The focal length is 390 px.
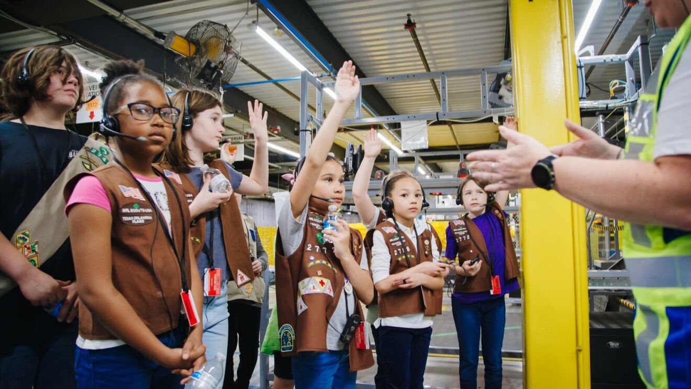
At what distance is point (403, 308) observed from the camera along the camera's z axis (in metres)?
2.37

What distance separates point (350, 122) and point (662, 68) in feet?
11.8

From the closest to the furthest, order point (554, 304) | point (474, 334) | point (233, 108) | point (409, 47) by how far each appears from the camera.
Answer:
point (554, 304), point (474, 334), point (409, 47), point (233, 108)

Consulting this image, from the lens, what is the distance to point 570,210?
8.73 feet

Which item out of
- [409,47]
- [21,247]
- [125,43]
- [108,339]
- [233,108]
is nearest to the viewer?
[108,339]

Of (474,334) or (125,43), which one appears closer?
(474,334)

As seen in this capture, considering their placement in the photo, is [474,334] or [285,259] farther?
[474,334]

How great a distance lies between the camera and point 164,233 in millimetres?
1308

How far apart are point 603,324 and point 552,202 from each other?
4.11ft

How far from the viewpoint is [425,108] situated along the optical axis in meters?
12.1

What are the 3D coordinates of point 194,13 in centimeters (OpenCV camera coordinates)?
(-254, -306, 665)

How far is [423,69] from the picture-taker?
364 inches

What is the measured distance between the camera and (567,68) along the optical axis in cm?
275

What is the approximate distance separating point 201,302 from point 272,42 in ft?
20.6

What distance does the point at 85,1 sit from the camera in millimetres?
4996

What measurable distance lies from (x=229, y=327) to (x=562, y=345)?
2.17 metres

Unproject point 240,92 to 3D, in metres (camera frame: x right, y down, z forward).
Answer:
(-2.72, -2.62, 10.15)

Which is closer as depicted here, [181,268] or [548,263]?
[181,268]

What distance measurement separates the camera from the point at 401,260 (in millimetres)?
2516

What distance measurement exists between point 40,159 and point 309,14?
6.04 m

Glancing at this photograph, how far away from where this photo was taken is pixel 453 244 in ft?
11.6

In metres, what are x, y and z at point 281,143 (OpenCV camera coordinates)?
(-2.34, -1.87, 14.50)

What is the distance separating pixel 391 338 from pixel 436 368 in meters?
2.53
